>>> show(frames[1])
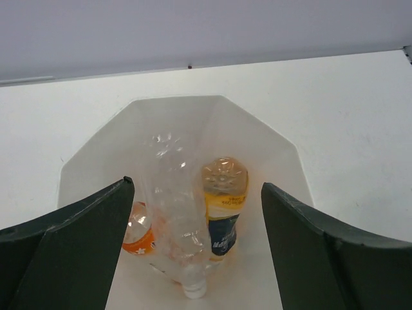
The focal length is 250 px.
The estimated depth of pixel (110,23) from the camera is 48 centimetres.
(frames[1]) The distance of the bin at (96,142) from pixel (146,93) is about 37 centimetres.
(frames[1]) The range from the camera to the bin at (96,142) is 22 centimetres.
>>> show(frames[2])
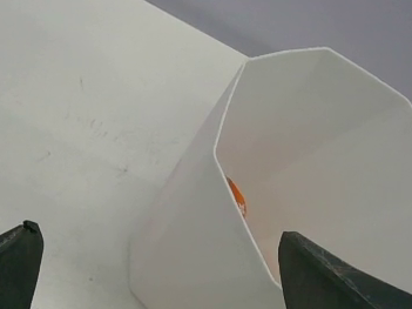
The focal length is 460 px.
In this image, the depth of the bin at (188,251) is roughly 35 centimetres.
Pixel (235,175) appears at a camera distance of 49 centimetres.
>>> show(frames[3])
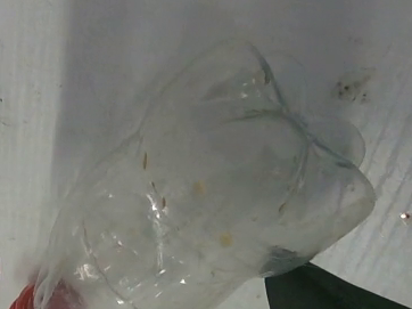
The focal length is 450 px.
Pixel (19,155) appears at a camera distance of 18 centimetres.
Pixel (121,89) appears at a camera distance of 16 centimetres.
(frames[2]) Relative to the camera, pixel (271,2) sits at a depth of 70 centimetres.
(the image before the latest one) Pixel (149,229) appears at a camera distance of 44 centimetres.
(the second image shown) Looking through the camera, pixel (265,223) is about 54 centimetres away.
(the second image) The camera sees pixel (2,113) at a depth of 53 centimetres.
